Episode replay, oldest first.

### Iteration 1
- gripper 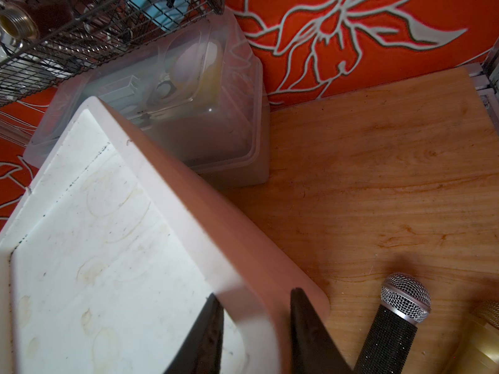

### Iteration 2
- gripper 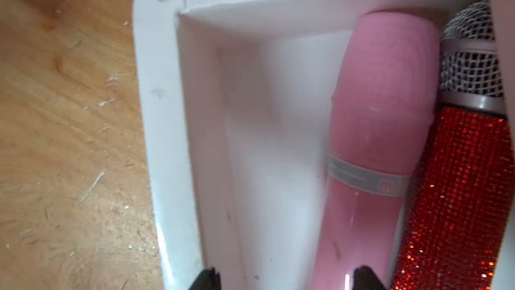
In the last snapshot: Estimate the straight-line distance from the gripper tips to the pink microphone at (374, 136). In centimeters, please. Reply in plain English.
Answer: About 6.4 centimetres straight-line.
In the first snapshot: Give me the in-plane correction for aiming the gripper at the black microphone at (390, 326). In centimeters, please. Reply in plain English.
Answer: 15.6 centimetres to the right and 16.2 centimetres down should do it.
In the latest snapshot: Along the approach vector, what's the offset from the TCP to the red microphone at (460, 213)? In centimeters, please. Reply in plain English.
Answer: The red microphone at (460, 213) is 3.5 centimetres ahead.
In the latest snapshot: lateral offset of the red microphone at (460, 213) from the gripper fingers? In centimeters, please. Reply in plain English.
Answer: Roughly 7.2 centimetres to the right for the red microphone at (460, 213).
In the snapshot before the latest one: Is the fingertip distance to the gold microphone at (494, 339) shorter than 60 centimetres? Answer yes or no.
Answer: yes
